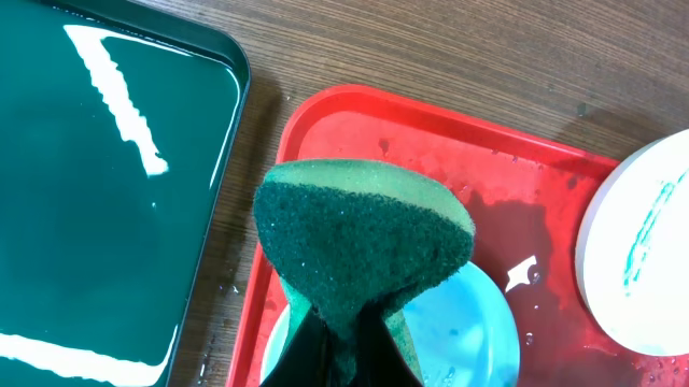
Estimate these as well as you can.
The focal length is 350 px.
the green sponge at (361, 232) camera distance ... 7.7 centimeters
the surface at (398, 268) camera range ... 8.0 centimeters
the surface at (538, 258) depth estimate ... 27.4 centimeters
